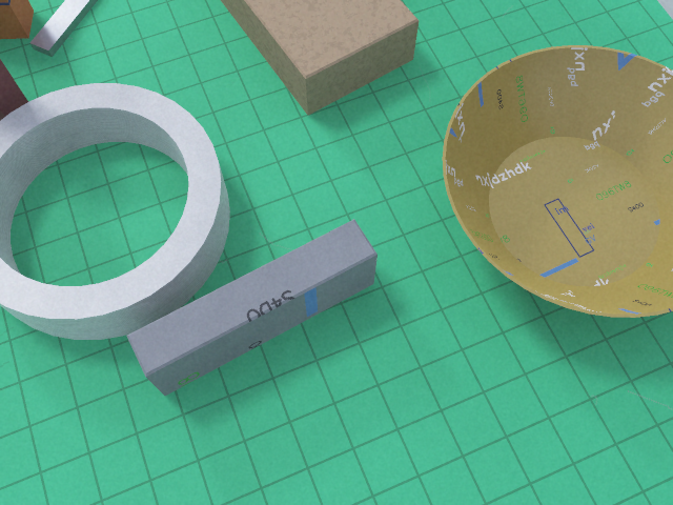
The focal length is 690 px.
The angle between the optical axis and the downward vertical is 24°.
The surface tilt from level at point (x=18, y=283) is 0°.
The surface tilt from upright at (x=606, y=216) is 90°.
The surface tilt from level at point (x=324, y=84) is 90°.
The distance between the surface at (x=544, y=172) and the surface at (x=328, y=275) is 10.8 cm.
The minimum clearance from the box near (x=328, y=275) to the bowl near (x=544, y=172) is 3.1 cm.
